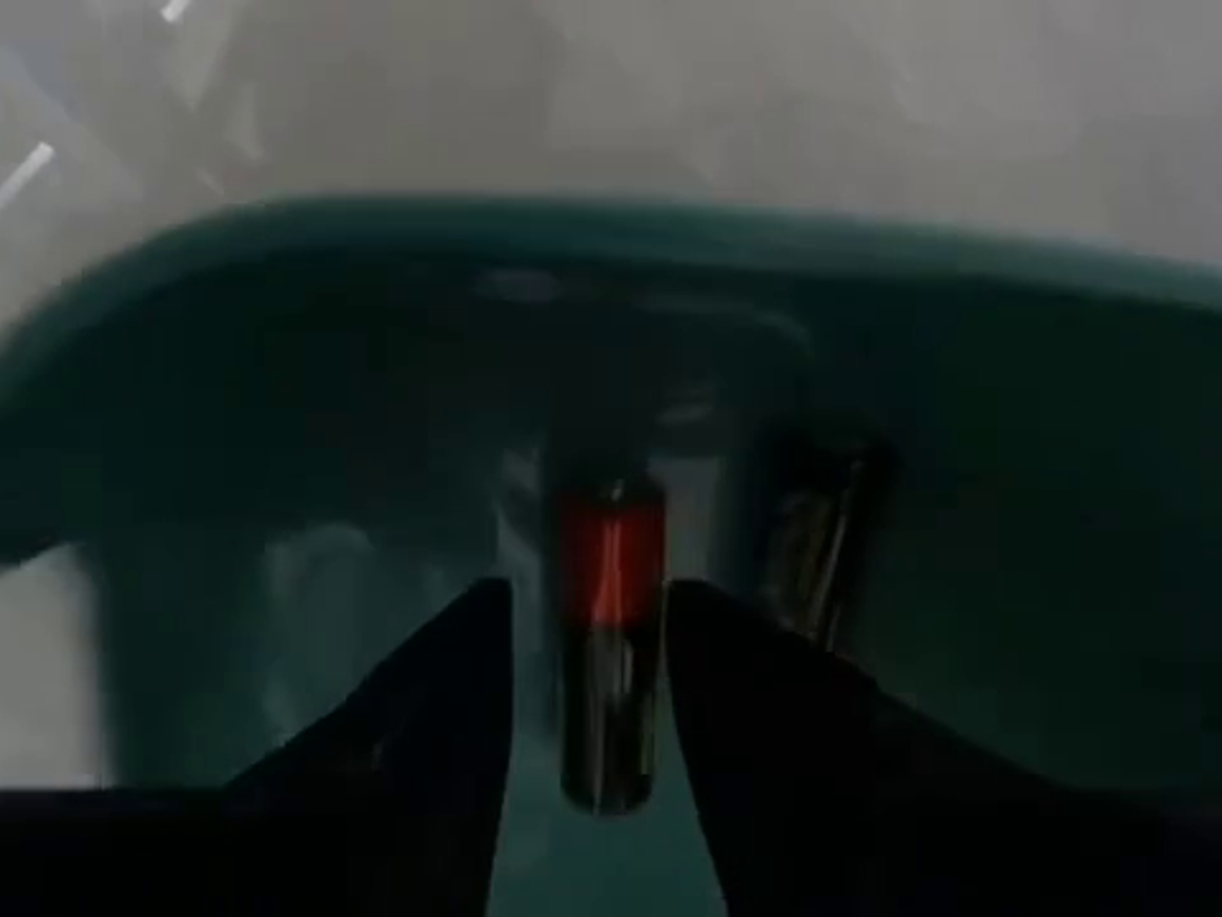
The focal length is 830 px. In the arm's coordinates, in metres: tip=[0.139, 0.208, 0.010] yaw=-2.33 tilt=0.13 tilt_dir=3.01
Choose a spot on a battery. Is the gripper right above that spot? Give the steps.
Battery: pixel (609, 640)
Going straight down, the gripper lands at: (594, 592)
Gap right in the image ≈ 0.002 m
Gap up in the image ≈ -0.006 m
Image right, in the arm's axes = (cos(yaw), sin(yaw)) = (cos(-2.33), sin(-2.33)) = (-0.688, -0.725)
Image up, in the arm's axes = (-sin(yaw), cos(yaw)) = (0.725, -0.688)
Move = gap right × image right + gap up × image up = 0.002 × (-0.688, -0.725) + (-0.006) × (0.725, -0.688) = (-0.006, 0.003) m
Goal = tip + move = (0.139, 0.208) + (-0.006, 0.003) = (0.133, 0.211) m
Length of the move = √((-0.006)² + 0.003²) = 0.007 m
Lined up (within 0.02 m)? 0.007 < 0.02, so yes
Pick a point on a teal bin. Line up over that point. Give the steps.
Teal bin: pixel (207, 385)
Going straight down, the gripper lands at: (594, 592)
Gap right in the image ≈ -0.051 m
Gap up in the image ≈ 0.026 m
Image right, in the arm's axes = (cos(yaw), sin(yaw)) = (cos(-2.33), sin(-2.33)) = (-0.688, -0.725)
Image up, in the arm's axes = (-sin(yaw), cos(yaw)) = (0.725, -0.688)
Move = gap right × image right + gap up × image up = -0.051 × (-0.688, -0.725) + 0.026 × (0.725, -0.688) = (0.054, 0.019) m
Goal = tip + move = (0.139, 0.208) + (0.054, 0.019) = (0.193, 0.227) m
Length of the move = √(0.054² + 0.019²) = 0.057 m
Lined up before the move (within 0.02 m)? 0.057 ≥ 0.02, so no
